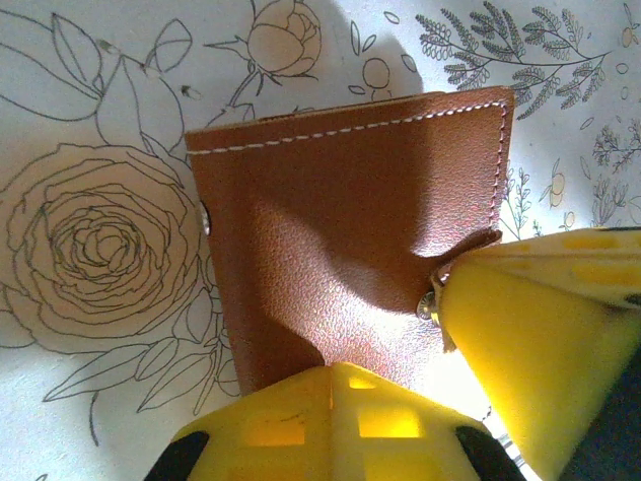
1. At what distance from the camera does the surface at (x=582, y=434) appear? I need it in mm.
61
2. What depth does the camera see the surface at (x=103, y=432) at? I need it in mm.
81
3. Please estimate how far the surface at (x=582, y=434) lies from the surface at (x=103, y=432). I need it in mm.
89
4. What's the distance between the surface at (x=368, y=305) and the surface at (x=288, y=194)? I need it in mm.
34
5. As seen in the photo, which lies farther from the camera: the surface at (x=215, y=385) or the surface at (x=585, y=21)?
surface at (x=585, y=21)
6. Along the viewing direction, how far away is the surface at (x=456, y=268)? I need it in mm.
87
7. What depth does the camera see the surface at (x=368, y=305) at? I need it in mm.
92
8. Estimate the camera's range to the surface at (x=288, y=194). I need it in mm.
75
